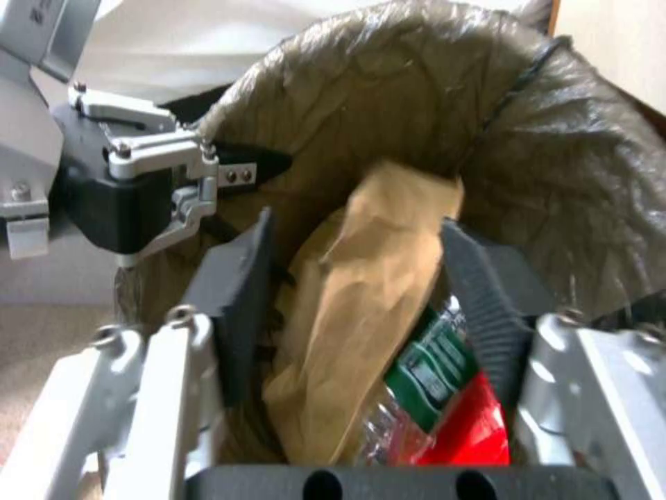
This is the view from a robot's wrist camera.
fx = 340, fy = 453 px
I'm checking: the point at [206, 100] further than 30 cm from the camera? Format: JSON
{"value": true}
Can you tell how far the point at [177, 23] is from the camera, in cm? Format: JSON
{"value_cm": 37.8}
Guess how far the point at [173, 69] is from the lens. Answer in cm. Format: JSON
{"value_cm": 40.8}
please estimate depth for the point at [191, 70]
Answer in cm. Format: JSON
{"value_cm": 41.4}
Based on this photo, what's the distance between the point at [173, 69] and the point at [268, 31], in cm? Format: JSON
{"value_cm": 12.1}
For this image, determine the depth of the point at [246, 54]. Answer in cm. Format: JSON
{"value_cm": 41.9}
